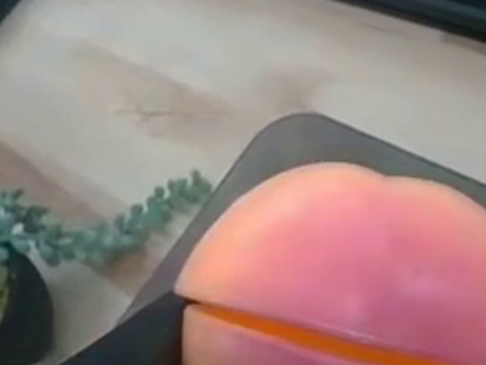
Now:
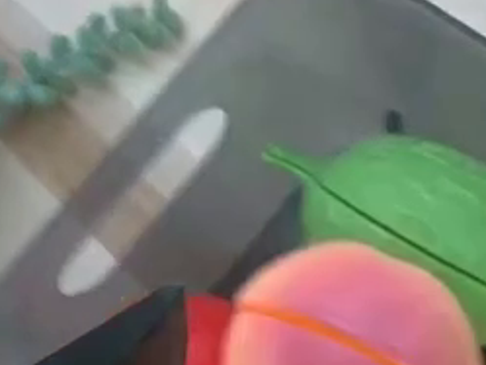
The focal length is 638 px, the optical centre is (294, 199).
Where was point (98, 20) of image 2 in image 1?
[160, 190]
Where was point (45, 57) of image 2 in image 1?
[128, 217]
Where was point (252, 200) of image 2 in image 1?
hidden
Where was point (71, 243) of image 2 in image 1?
hidden
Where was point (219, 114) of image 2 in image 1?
hidden
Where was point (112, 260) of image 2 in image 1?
hidden
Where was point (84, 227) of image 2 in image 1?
hidden
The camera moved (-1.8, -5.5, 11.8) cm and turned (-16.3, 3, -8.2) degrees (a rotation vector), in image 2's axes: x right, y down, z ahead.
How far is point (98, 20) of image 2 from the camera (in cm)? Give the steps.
Same point in image 1: (160, 190)
Lens distortion: small
With the camera's turn undone = (160, 190) rotated by (16.3, -3, 8.2) degrees = (133, -21)
Shift in y = -21 - 20 = -41 px
Pixels from centre = -21 - 199 = -220 px
Depth = (focal length × move down - pixels from centre × move ahead) / shift = (638 × (-5.5) - (-220) × 11.8) / (-41) = (-3509 - (-2596)) / (-41) = -913 / (-41) = 22.3 cm
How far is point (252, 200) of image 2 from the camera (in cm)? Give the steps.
Same point in image 1: hidden, so can't triangulate
Depth ≈ 21.2 cm
